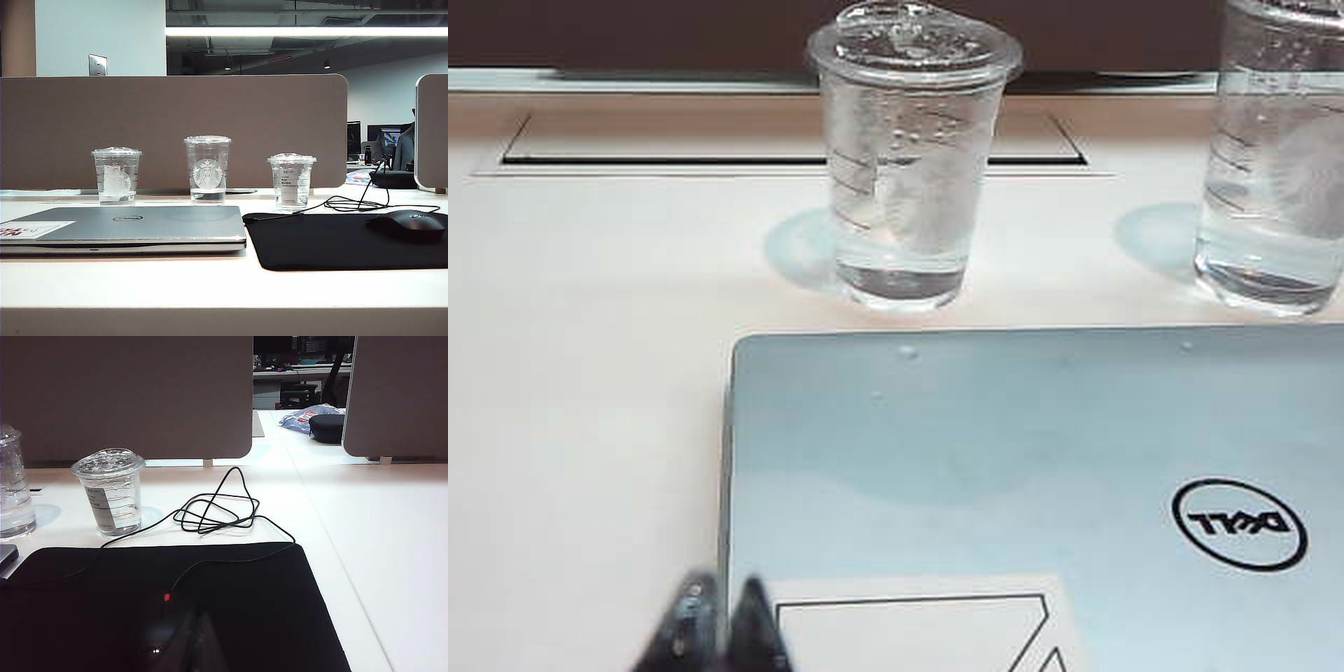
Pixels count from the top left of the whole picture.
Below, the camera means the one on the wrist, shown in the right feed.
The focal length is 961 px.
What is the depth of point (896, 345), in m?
0.397
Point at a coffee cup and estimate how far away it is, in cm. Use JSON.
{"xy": [909, 167], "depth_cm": 42.2}
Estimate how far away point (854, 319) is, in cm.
45.4
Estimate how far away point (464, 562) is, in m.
0.315
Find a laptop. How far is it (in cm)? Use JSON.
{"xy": [1081, 453], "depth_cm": 34.0}
